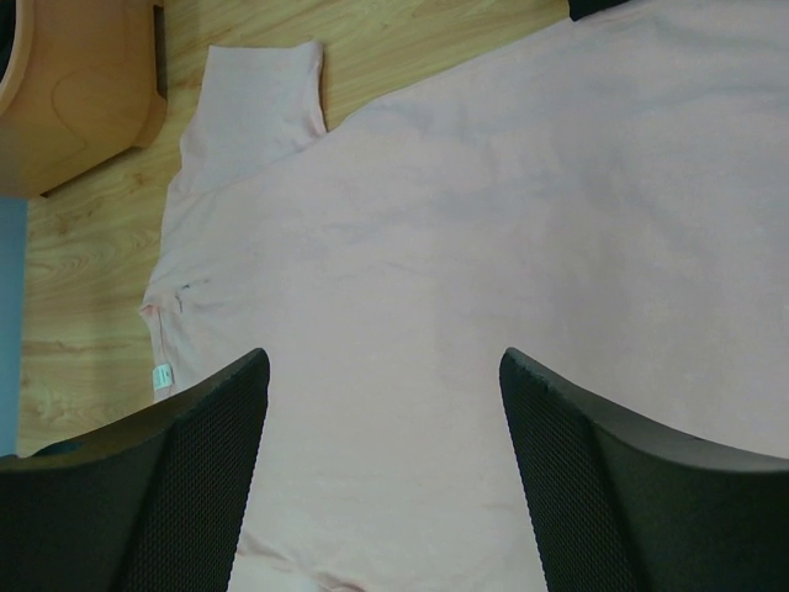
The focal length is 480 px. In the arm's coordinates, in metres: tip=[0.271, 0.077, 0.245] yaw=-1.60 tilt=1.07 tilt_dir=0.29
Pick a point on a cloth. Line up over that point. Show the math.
Cloth: at (568, 197)
Spot straight below the gripper: (543, 354)
Offset right in the image: about 0.024 m
Offset up in the image: about 0.114 m
Image right, in the arm's axes = (cos(yaw), sin(yaw)) = (cos(-1.60), sin(-1.60)) = (-0.029, -1.000)
Image up, in the arm's axes = (-sin(yaw), cos(yaw)) = (1.000, -0.029)
Move = offset right * image right + offset up * image up = 0.024 * (-0.029, -1.000) + 0.114 * (1.000, -0.029) = (0.113, -0.027) m
Goal = tip + move = (0.271, 0.077) + (0.113, -0.027) = (0.384, 0.050) m
Length of the move = sqrt(0.113^2 + (-0.027)^2) = 0.116 m
Lined up before moving (within 0.02 m)? 0.116 >= 0.02, so no
